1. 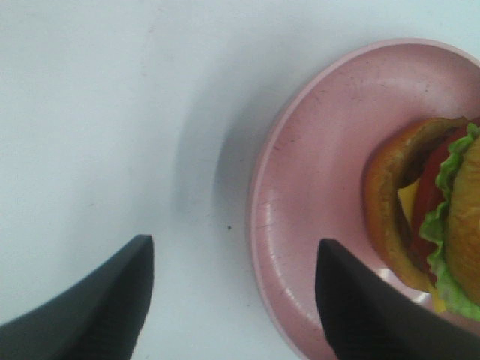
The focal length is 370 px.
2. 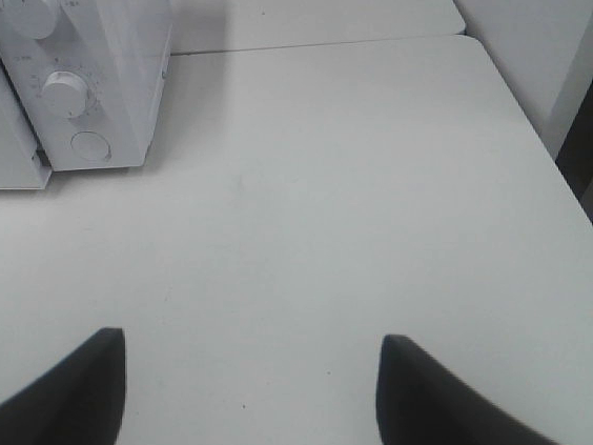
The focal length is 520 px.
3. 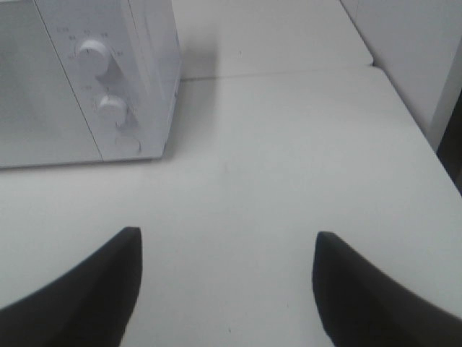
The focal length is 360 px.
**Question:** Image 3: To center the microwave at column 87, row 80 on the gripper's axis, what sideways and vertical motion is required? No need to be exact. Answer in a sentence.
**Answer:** For a straight-on approach to the microwave at column 87, row 80, shift the end effector 18cm to the left and 0cm up.

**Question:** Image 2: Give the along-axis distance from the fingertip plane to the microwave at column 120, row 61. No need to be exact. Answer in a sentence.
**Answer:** The forward distance from the fingertips along the tool axis to the microwave at column 120, row 61 is 39cm.

